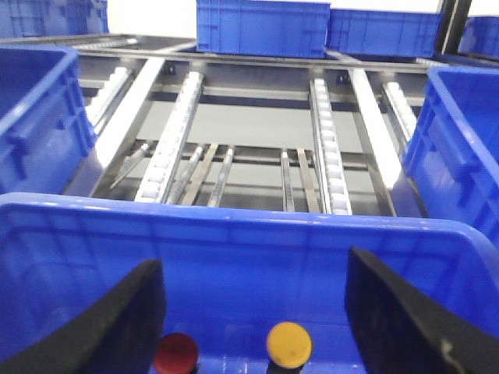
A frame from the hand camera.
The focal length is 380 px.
Operator: Which horizontal side of the yellow button near [288, 340] does the robot's hand occupy in the photo? Return JSON.
Robot: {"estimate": "left"}
Operator: Which way, up or down in the image, would the red button near [177, 354] have to slide to end up at the smooth-walled crate near [246, 272]? Return JSON.
Robot: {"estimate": "up"}
Operator: Against the red button near [177, 354], is the yellow button near [288, 340] positioned right or left in this shot? Return JSON.
Robot: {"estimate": "right"}
